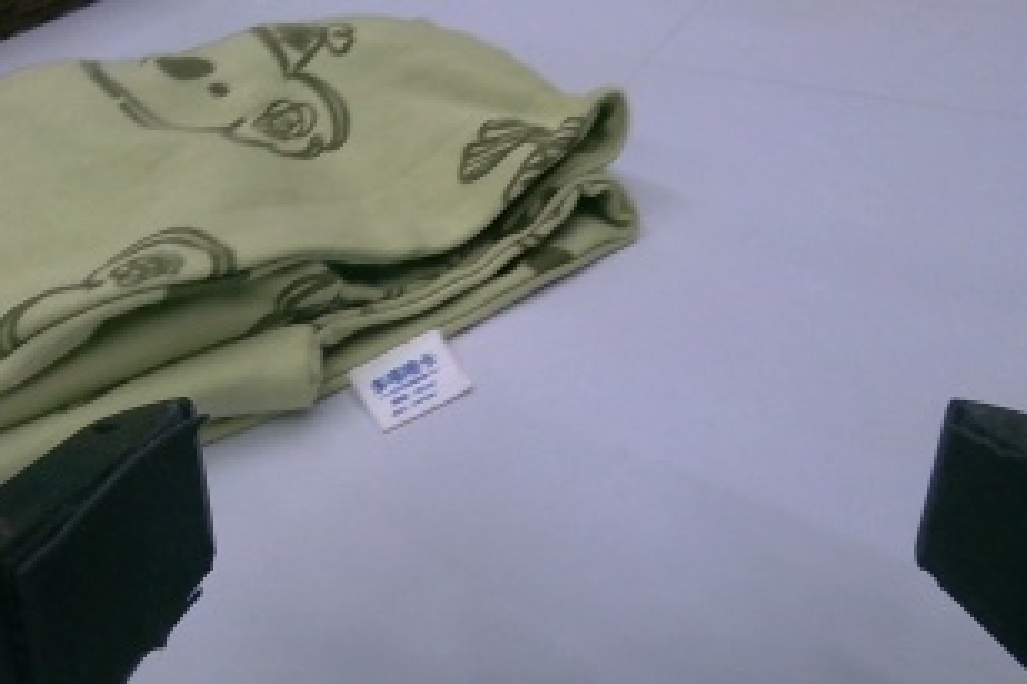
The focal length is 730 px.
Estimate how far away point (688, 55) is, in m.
0.305
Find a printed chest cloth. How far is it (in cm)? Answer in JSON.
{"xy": [171, 225], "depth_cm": 15.9}
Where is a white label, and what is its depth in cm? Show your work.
Pixel: (408, 382)
Edge pixels: (366, 403), (452, 359)
Apparent size = sqrt((452 - 366)**2 + (403 - 359)**2) = 97 px
Actual size ~ 2.5 cm
Distance = focal length * actual size / apparent size = 730 * 2.5 / 97 = 18.8 cm
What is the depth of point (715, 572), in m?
0.143
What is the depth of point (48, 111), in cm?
17.9
